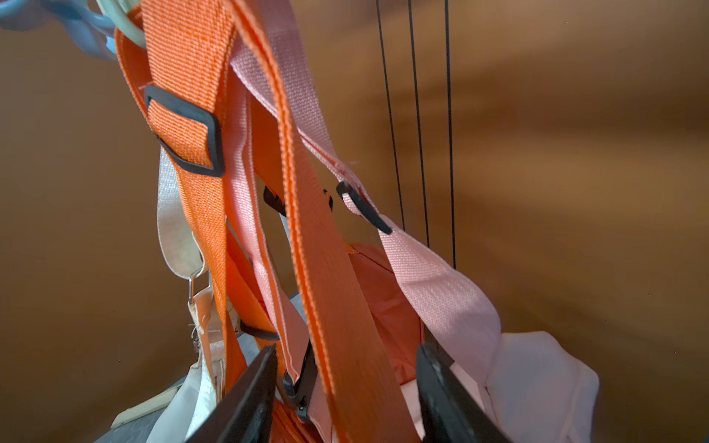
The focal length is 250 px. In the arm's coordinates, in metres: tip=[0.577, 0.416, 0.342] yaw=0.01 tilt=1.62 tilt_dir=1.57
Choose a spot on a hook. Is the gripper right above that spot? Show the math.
Hook: pixel (115, 14)
Going straight down, the gripper lands at: (348, 358)
Offset right in the picture ≈ -0.076 m
Offset up in the picture ≈ 0.063 m
Picture right, in the arm's axes = (cos(yaw), sin(yaw)) = (cos(0.01), sin(0.01)) = (1.000, 0.010)
Picture up, in the arm's axes = (-sin(yaw), cos(yaw)) = (-0.010, 1.000)
Move = offset right × picture right + offset up × picture up = -0.076 × (1.000, 0.010) + 0.063 × (-0.010, 1.000) = (-0.077, 0.062) m
New position = tip + move = (0.577, 0.416) + (-0.077, 0.062) = (0.500, 0.478) m
Length of the move = √((-0.077)² + 0.062²) = 0.099 m
Lined up (within 0.02 m)? 0.099 ≥ 0.02, so no
